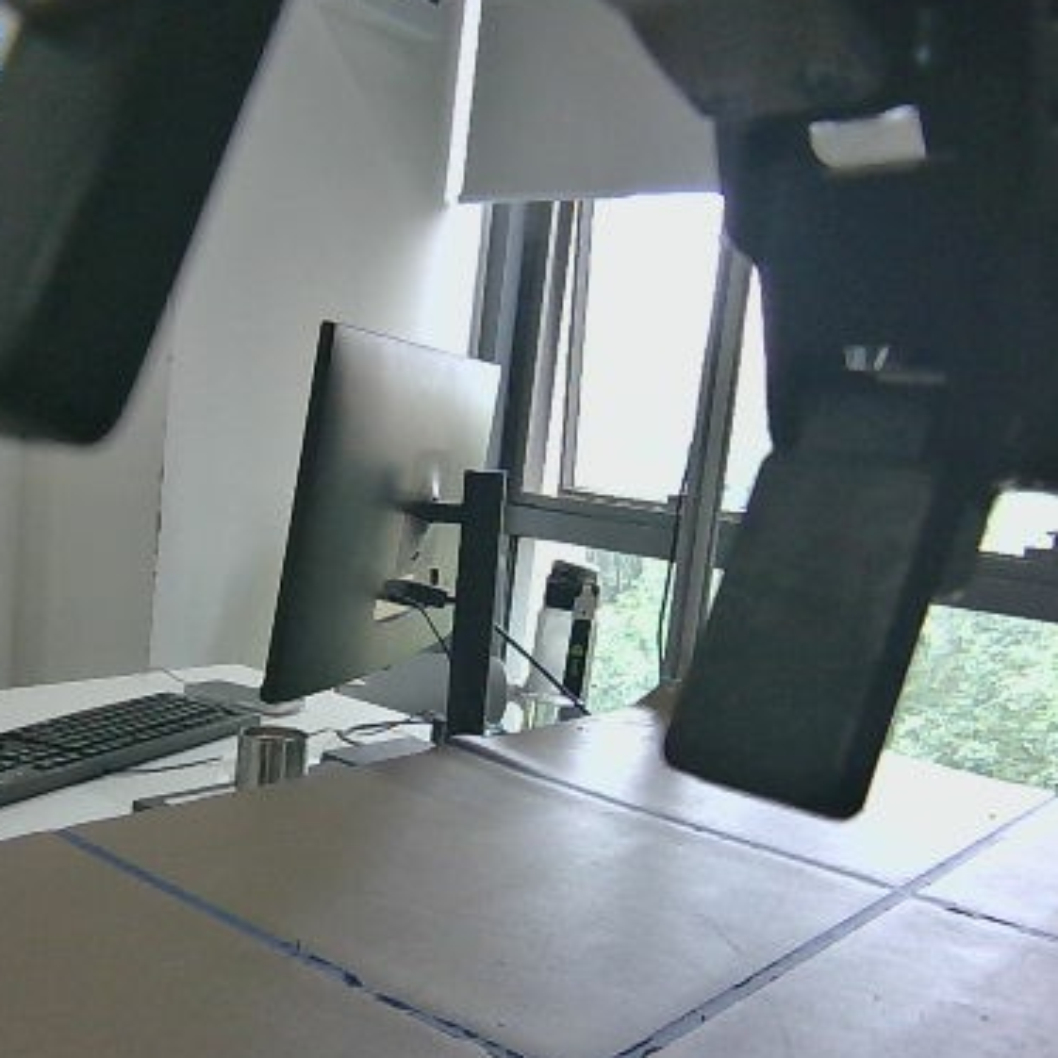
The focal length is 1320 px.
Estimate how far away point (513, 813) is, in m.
0.97
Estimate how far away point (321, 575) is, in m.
1.11
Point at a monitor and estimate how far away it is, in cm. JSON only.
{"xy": [397, 490], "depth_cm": 123.4}
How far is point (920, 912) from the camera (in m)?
0.85
